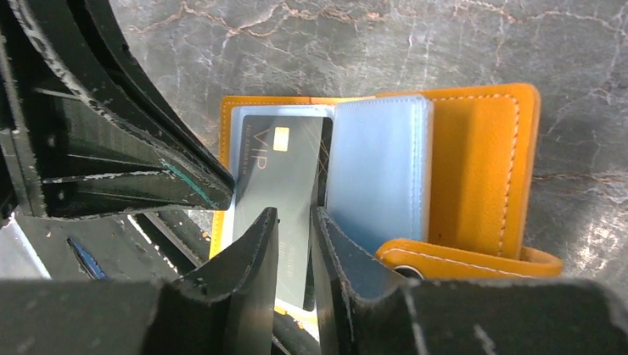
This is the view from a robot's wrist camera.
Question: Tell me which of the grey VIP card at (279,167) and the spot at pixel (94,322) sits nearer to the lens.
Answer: the spot at pixel (94,322)

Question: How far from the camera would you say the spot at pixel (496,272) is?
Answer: approximately 9.6 cm

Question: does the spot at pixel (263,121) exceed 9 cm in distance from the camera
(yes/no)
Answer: yes

